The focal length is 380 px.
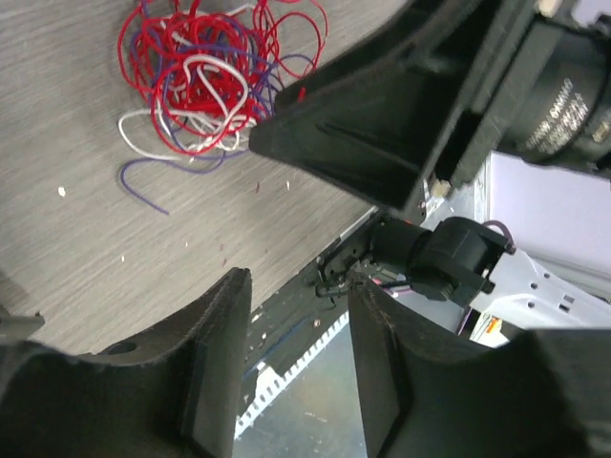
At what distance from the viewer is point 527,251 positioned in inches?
28.09

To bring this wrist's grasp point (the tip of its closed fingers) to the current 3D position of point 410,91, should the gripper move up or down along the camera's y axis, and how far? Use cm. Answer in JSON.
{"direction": "up", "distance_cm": 7.2}

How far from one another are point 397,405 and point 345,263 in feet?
1.230

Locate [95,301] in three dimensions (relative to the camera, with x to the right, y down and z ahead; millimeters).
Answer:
(-151, 50, 267)

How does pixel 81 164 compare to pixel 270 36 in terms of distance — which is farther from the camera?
pixel 270 36

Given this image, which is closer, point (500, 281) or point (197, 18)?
point (197, 18)

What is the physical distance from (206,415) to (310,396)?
17.39 inches

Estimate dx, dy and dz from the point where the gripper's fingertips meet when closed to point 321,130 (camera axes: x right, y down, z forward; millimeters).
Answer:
(10, -62, 14)

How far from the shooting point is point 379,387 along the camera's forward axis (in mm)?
85

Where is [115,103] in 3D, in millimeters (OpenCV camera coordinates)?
(-122, -82, 239)

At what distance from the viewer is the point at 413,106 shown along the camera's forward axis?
0.148 meters

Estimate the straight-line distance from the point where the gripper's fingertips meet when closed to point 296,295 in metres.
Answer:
0.268

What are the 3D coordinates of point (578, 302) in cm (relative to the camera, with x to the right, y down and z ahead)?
(24.7, 6.6, 33.8)

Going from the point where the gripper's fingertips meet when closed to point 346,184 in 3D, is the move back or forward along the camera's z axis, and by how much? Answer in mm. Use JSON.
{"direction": "forward", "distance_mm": 23}

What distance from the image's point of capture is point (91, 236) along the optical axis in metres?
0.252

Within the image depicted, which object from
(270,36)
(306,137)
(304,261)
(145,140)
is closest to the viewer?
(306,137)

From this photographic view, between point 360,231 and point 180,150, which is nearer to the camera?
point 180,150

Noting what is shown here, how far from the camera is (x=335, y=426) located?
55.0 centimetres

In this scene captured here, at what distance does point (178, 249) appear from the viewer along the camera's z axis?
0.299m

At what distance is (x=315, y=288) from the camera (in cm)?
42.4

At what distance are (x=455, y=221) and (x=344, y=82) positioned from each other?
283mm

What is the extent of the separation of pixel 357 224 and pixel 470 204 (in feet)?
0.987

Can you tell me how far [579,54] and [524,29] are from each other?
1.49 inches

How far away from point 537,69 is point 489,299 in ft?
0.895

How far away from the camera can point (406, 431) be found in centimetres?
6.8

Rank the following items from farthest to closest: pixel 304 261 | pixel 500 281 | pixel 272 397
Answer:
pixel 272 397
pixel 304 261
pixel 500 281

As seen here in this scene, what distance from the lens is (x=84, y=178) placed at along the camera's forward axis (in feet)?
0.785
